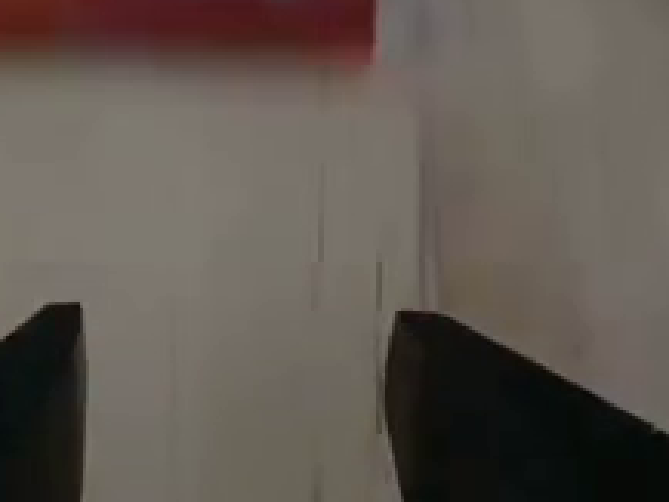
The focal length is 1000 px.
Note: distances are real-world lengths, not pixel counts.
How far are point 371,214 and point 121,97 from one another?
4.6 cm

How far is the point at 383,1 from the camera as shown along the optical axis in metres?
0.165

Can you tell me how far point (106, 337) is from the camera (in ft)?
0.527

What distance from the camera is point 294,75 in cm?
16.4

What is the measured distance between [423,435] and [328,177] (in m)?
0.072

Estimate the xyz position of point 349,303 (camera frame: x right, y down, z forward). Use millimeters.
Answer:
(2, 8, 160)

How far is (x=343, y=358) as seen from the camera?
0.159 metres

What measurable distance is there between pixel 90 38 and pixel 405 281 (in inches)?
2.58

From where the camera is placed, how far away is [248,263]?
0.161 m

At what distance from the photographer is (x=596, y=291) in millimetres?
159

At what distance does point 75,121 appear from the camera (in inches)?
6.51

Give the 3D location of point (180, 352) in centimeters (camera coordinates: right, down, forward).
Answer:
(-2.5, 1.6, 16.0)

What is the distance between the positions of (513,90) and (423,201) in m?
0.022

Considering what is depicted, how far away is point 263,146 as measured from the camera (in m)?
0.163

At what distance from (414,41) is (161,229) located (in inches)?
2.01

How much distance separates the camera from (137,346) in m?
0.160

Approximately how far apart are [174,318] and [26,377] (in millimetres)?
79

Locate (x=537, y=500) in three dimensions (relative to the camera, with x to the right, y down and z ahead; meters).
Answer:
(0.014, 0.018, 0.077)
